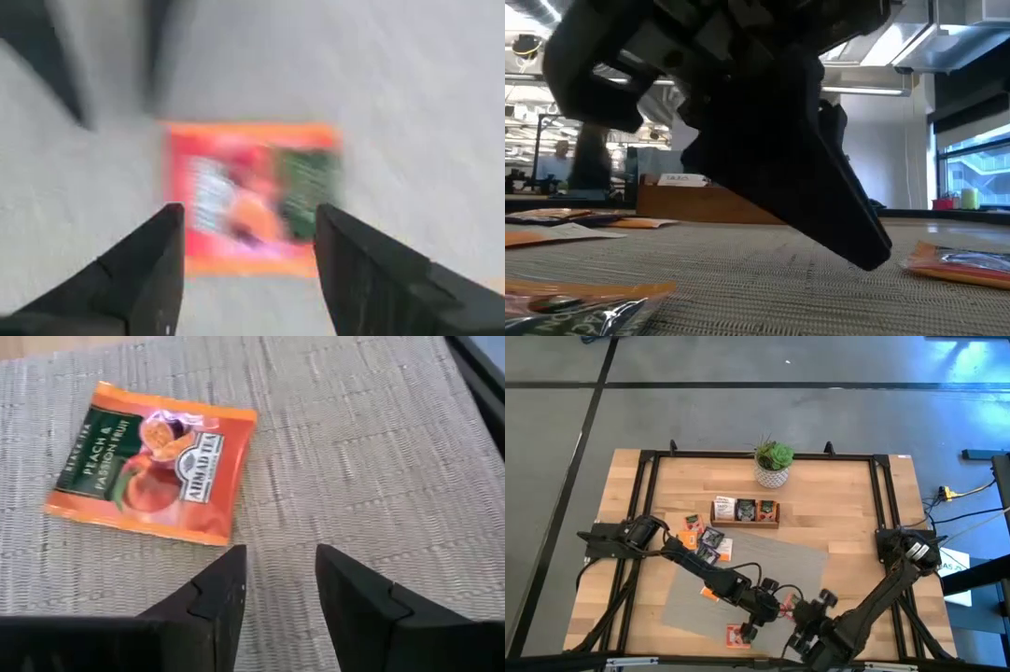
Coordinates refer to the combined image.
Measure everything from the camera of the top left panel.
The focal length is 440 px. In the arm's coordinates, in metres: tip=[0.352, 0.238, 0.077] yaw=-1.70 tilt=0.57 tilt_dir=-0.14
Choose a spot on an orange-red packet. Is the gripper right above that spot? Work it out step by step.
Orange-red packet: at (254, 196)
Where the gripper would land: (238, 237)
Gap right in the image ≈ 0.007 m
Gap up in the image ≈ 0.019 m
Image right, in the arm's axes = (cos(yaw), sin(yaw)) = (cos(-1.70), sin(-1.70)) = (-0.129, -0.992)
Image up, in the arm's axes = (-sin(yaw), cos(yaw)) = (0.992, -0.129)
Move = gap right * image right + gap up * image up = 0.007 * (-0.129, -0.992) + 0.019 * (0.992, -0.129) = (0.018, -0.009) m
Goal = tip + move = (0.352, 0.238) + (0.018, -0.009) = (0.370, 0.229) m
Length of the move = sqrt(0.018^2 + (-0.009)^2) = 0.02012 m
Lined up (within 0.02 m)? 0.02012 >= 0.02, so no
